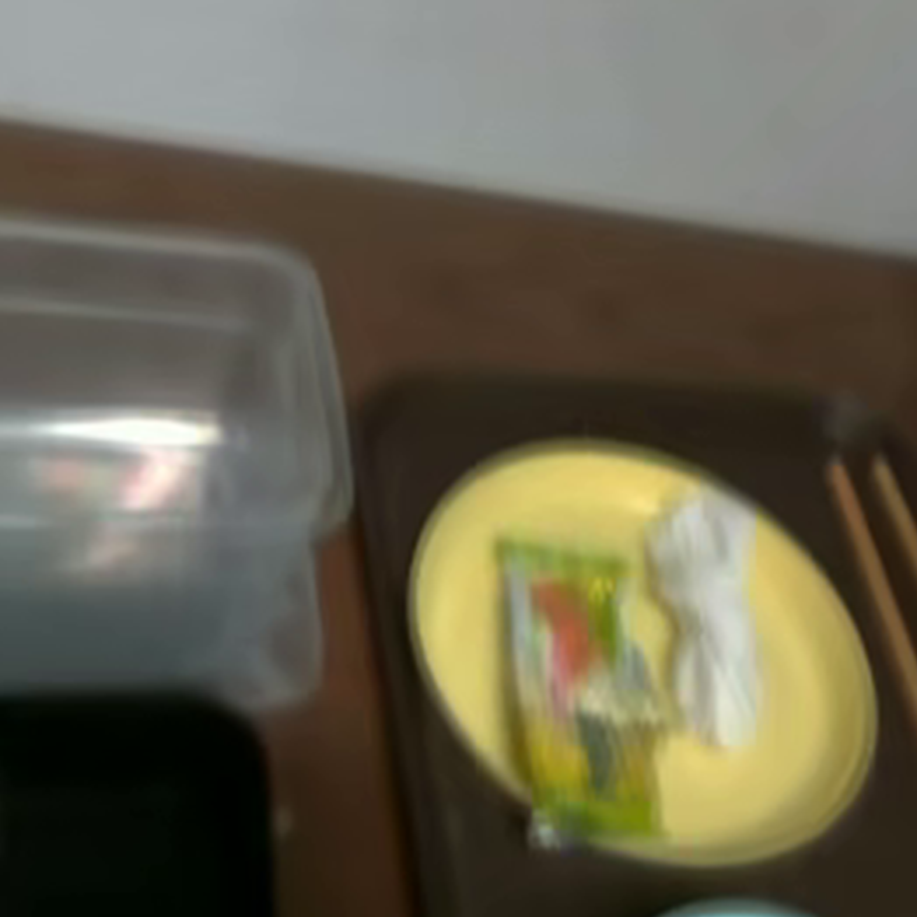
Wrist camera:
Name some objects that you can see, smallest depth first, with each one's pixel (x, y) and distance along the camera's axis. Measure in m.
1. green snack packet: [589, 715]; 0.403 m
2. yellow plate: [806, 761]; 0.426 m
3. white cloth: [698, 547]; 0.477 m

